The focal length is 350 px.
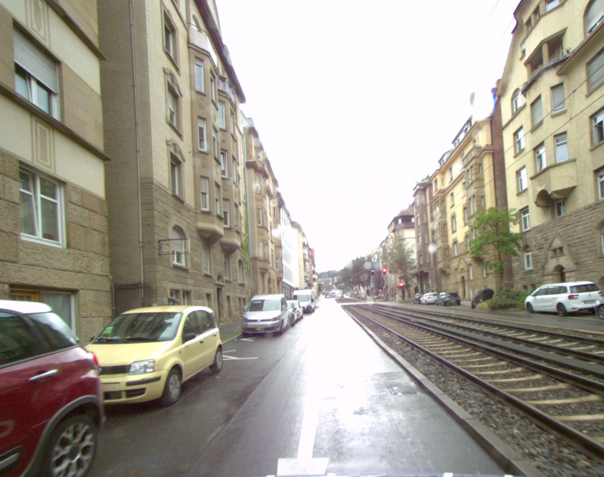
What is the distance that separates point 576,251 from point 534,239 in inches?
195

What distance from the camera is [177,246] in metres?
16.7

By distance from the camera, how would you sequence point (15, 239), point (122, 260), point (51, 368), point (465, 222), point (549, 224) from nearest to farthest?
point (51, 368) → point (15, 239) → point (122, 260) → point (549, 224) → point (465, 222)

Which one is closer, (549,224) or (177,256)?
(177,256)

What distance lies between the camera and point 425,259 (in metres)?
54.5

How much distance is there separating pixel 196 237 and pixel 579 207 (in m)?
23.5

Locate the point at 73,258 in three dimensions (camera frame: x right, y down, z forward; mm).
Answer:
(-6036, 615, 9855)

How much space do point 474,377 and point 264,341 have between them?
8.61m

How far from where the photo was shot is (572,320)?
14.9m

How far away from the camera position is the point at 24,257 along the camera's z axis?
8.40 metres

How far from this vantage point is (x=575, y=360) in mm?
6735

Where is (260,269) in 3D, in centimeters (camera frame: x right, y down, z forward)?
(-394, 317, 3433)

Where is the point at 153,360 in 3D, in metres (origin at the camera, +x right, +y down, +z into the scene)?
(-2.17, 1.82, 5.08)

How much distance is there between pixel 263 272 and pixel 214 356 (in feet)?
91.8

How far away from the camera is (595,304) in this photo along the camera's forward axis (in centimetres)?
1481

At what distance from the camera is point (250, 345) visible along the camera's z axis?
12585 mm

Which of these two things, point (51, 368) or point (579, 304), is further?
point (579, 304)

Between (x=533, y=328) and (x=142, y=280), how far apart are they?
1514 centimetres

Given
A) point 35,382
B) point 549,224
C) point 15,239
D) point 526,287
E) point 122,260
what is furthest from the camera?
point 526,287

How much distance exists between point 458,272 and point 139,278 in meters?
37.9

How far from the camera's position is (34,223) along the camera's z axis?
913 cm

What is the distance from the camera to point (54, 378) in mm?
2950

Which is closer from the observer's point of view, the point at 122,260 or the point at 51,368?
the point at 51,368
